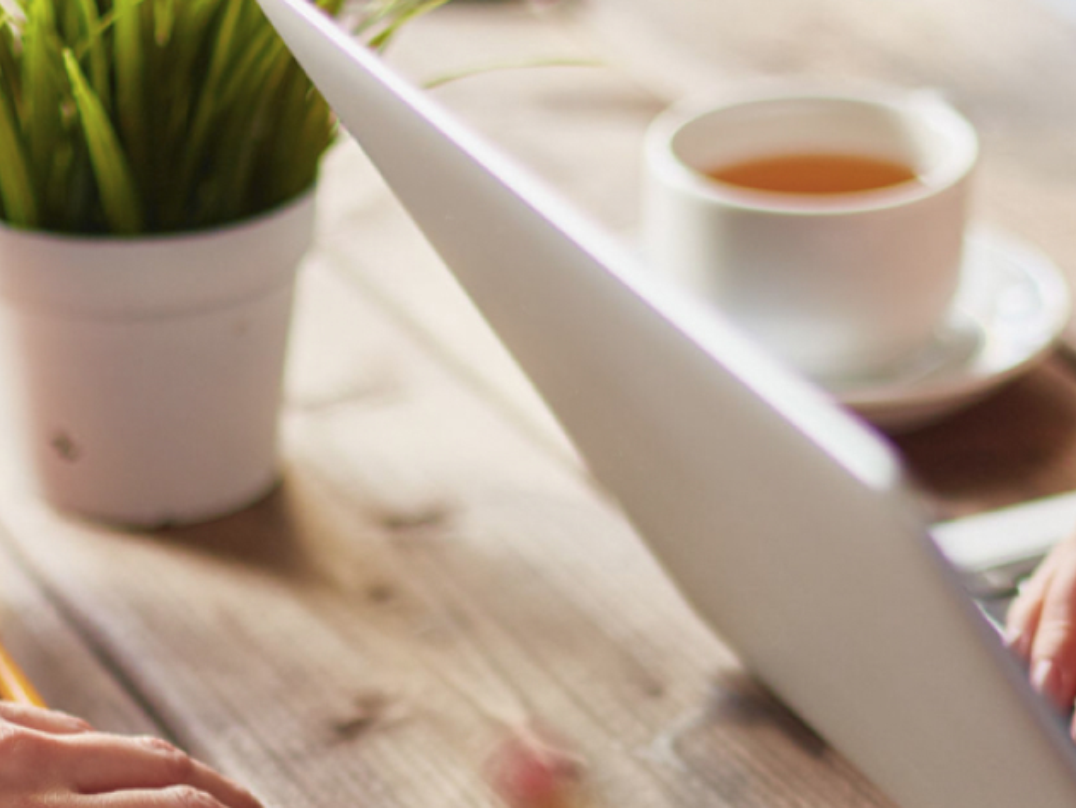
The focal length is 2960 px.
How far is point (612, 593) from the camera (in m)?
0.734
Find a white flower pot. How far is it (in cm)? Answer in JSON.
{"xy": [139, 357], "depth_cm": 71.8}
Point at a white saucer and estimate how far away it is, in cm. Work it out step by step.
Position in the image: (969, 339)
Opposite edges: (871, 422), (1054, 263)
Span in pixels = sqrt((1054 - 871)^2 + (422 - 263)^2) = 242 px
Actual span: about 6.7 cm
Depth = focal length * actual span / span in pixels = 2960 * 6.7 / 242 = 82.0 cm
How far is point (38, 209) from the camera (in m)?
0.700
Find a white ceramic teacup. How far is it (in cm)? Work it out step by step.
Position in the image: (813, 241)
Opposite edges: (648, 166), (960, 270)
Span in pixels = sqrt((960 - 648)^2 + (270 - 166)^2) = 329 px
Actual span: about 8.6 cm
Depth = focal length * actual span / span in pixels = 2960 * 8.6 / 329 = 77.4 cm
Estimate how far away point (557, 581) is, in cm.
73.8
